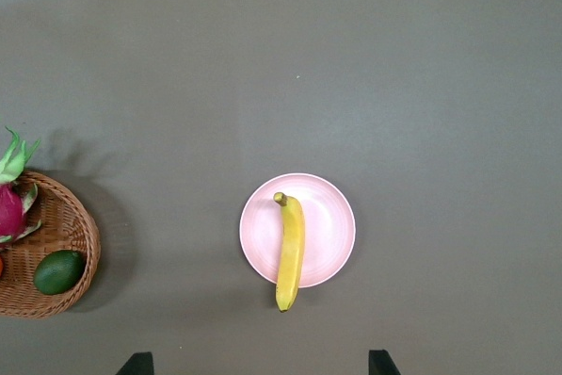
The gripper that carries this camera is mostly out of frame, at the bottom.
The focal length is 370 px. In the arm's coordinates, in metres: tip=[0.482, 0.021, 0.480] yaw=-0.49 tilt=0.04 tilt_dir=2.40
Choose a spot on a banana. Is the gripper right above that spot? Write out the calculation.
Banana: pixel (293, 244)
Spot straight below the gripper: (287, 234)
Gap right in the image ≈ 0.009 m
Gap up in the image ≈ -0.017 m
Image right, in the arm's axes = (cos(yaw), sin(yaw)) = (cos(-0.49), sin(-0.49)) = (0.882, -0.471)
Image up, in the arm's axes = (-sin(yaw), cos(yaw)) = (0.471, 0.882)
Move = gap right × image right + gap up × image up = 0.009 × (0.882, -0.471) + (-0.017) × (0.471, 0.882) = (0.000, -0.019) m
Target = tip + move = (0.482, 0.021) + (0.000, -0.019) = (0.482, 0.002) m
Distance to move = √(0.000² + (-0.019)²) = 0.019 m
Lined up (within 0.02 m)? 0.019 < 0.02, so yes
